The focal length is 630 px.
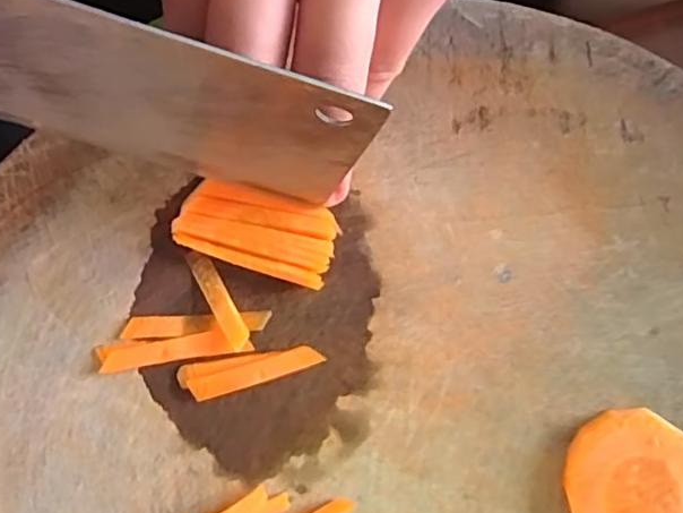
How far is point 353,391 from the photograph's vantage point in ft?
0.651

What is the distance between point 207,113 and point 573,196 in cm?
12.5

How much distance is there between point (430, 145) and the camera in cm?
21.3

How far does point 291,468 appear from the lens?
194mm

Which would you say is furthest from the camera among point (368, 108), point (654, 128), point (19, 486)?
point (654, 128)

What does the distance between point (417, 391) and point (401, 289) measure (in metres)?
0.032

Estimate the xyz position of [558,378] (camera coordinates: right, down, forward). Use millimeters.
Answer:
(67, 38, 199)

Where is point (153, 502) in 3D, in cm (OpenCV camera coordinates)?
(-5.7, 7.4, 19.1)

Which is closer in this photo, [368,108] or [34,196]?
[368,108]

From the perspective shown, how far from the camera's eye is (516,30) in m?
0.220

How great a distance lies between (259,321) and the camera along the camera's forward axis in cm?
20.2

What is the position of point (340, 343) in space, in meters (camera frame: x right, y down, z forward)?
(0.000, 0.027, 0.200)

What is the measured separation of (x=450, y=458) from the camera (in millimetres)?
195

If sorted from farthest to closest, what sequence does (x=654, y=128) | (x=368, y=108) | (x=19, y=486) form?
(x=654, y=128), (x=19, y=486), (x=368, y=108)

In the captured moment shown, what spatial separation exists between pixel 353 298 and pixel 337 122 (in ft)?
0.257

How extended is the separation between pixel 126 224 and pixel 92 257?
0.015 meters

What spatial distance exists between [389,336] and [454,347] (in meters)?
0.020

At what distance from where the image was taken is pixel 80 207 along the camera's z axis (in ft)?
0.679

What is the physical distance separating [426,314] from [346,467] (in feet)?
0.174

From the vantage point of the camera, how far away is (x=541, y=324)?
0.202 meters

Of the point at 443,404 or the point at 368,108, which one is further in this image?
the point at 443,404

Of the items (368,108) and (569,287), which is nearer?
(368,108)

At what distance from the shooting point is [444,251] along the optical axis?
207 millimetres
